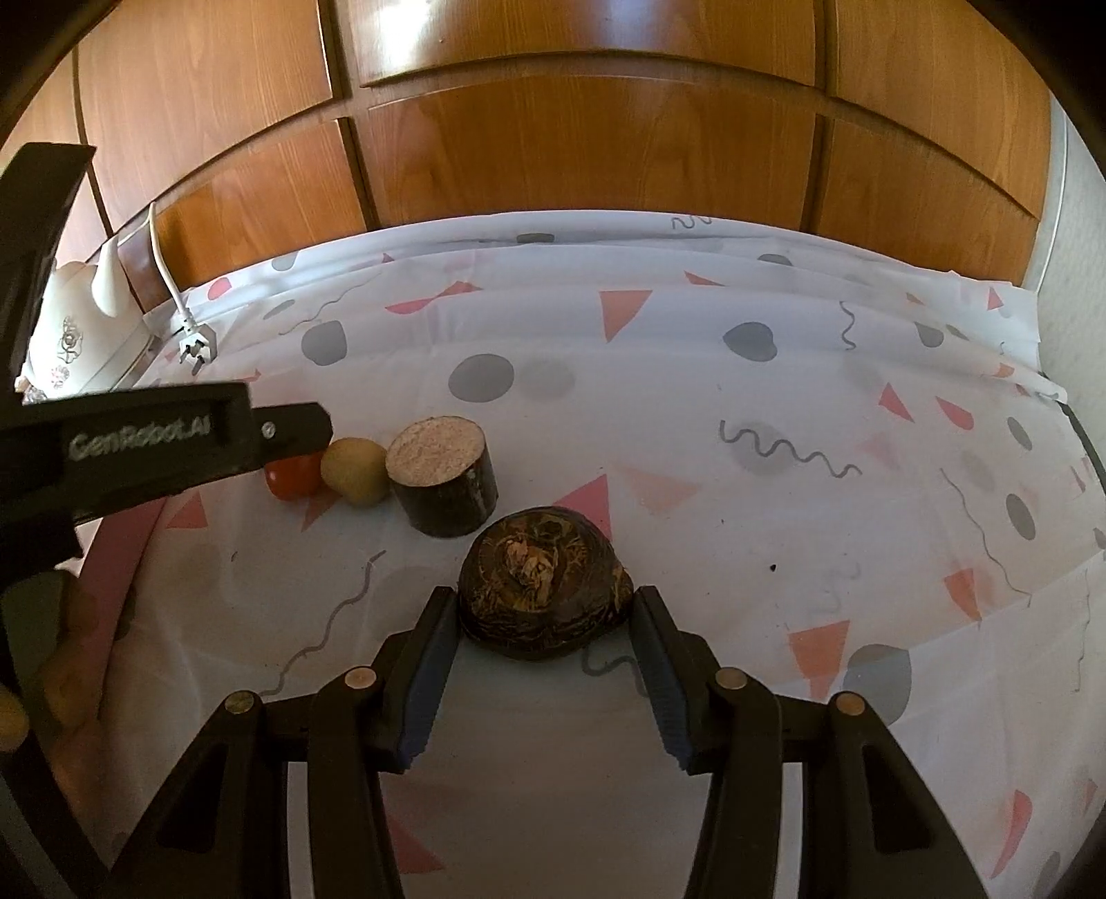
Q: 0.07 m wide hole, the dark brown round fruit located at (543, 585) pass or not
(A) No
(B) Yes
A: (B)
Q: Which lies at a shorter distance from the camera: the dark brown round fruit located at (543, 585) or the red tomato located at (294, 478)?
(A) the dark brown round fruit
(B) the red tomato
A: (A)
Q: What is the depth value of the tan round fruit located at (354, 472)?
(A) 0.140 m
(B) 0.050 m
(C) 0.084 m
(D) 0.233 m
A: (A)
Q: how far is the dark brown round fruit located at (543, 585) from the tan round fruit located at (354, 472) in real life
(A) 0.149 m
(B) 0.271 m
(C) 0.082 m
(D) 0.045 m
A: (C)
